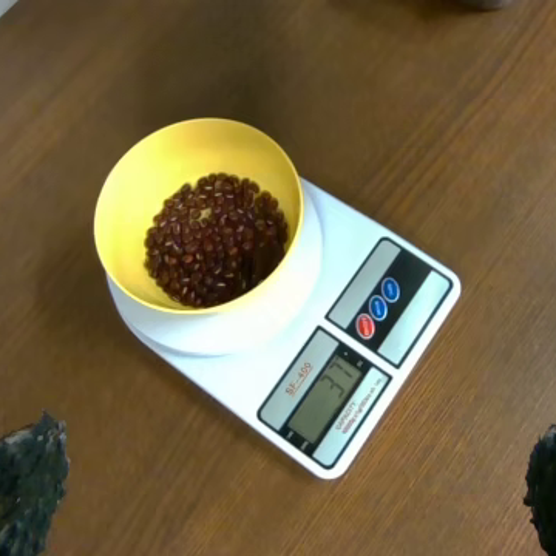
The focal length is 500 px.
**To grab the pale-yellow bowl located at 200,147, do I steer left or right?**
Left, I think.

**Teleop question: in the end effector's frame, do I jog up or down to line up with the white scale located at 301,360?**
Move down.

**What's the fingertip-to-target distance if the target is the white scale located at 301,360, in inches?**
8.5 in away.

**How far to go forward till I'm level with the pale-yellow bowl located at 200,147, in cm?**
24.6 cm.

